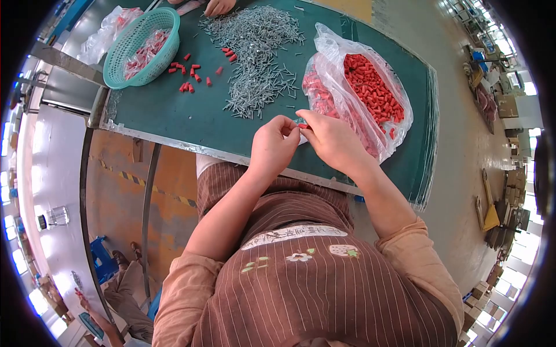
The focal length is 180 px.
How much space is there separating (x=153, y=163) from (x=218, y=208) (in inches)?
40.53

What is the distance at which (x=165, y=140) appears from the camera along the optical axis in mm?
405

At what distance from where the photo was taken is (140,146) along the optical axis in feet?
3.091

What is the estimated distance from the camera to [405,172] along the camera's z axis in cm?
45.8

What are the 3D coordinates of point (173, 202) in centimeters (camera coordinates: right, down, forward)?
(-77.5, 19.7, 118.3)

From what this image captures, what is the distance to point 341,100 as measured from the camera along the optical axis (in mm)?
340

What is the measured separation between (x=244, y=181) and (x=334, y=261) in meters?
0.177

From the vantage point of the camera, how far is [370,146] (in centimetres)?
38.7

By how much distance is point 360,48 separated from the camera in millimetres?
327

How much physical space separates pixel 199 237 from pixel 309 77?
41.8 cm

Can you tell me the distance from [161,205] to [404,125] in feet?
4.954

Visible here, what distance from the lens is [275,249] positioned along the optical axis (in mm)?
231

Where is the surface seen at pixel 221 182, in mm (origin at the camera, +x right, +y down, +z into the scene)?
(-136, 15, 427)

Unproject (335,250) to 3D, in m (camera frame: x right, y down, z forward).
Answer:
(0.076, 0.096, 0.209)

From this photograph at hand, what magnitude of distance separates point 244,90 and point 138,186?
1.272 m

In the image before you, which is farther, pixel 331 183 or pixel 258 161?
pixel 331 183

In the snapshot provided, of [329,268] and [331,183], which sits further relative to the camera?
[331,183]

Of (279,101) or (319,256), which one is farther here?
(279,101)

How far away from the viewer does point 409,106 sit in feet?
1.251

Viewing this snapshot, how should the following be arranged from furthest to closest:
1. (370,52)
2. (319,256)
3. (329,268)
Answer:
(370,52)
(319,256)
(329,268)

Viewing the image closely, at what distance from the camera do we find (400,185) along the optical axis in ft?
1.518

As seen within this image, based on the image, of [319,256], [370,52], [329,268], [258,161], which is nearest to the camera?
[329,268]

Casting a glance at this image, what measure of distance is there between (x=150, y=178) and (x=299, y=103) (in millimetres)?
1120
